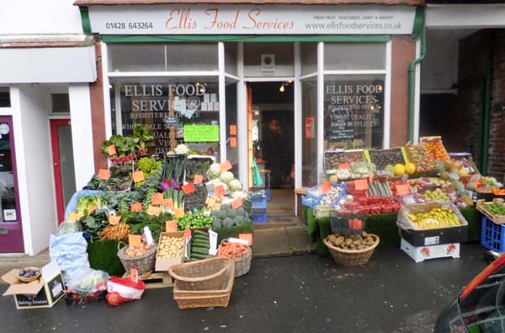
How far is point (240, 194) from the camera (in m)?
5.266
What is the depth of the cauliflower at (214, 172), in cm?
554.3
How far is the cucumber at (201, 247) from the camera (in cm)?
434.6
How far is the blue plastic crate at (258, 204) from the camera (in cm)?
600.0
